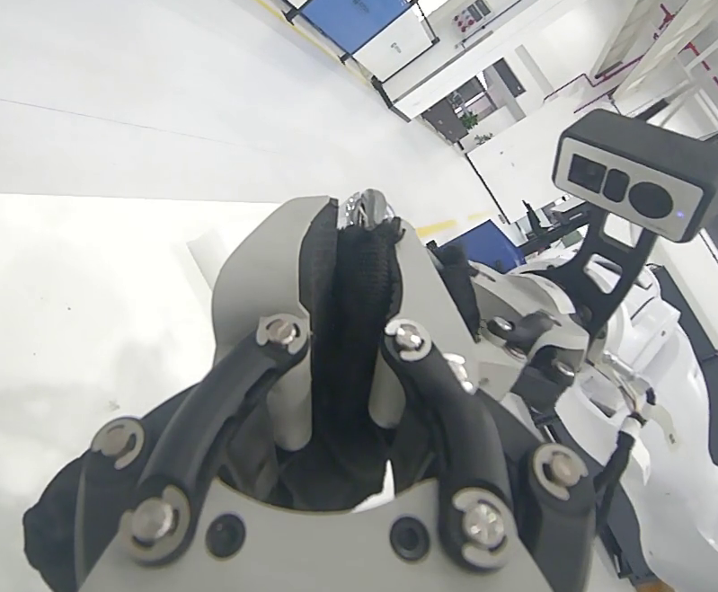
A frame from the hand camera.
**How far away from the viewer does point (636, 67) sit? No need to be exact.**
approx. 569 centimeters

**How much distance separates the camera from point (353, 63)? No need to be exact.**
approx. 471 centimeters

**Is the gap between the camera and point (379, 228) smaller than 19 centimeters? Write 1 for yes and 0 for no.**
1

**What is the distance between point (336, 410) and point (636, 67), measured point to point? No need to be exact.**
approx. 746 centimeters

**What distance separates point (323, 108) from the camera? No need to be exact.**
approx. 329 centimeters

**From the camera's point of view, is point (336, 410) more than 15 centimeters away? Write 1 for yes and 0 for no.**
0

